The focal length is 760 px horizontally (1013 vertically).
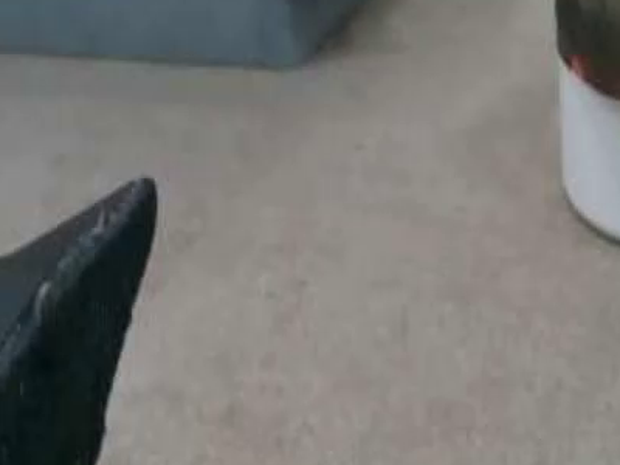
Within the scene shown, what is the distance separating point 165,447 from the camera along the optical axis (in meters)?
0.613

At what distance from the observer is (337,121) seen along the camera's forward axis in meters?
0.992

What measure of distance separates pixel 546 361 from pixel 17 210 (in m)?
0.625

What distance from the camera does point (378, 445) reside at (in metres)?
0.581

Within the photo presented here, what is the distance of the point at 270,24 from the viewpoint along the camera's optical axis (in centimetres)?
111.1

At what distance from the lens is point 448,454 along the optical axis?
56.4 centimetres

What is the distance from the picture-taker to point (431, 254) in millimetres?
753

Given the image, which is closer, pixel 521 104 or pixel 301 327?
pixel 301 327

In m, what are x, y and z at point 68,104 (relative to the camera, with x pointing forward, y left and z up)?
(1.142, 0.343, 0.138)

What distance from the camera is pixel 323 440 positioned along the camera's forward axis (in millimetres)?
592

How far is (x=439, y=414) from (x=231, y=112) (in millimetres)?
548

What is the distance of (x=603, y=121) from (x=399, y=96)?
370 mm

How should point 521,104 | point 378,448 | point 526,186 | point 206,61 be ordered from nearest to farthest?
1. point 378,448
2. point 526,186
3. point 521,104
4. point 206,61

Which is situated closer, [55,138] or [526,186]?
[526,186]

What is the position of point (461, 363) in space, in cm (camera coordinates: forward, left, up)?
(63.3, -12.9, -8.3)

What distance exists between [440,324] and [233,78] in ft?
1.850

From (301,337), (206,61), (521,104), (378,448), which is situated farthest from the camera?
(206,61)

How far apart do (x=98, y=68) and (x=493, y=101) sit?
620mm

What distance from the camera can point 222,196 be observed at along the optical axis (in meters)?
0.890

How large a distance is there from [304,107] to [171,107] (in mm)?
193

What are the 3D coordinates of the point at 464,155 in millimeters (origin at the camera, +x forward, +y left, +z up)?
(882, -184, 67)

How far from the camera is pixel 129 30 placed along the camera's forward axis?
1.216m
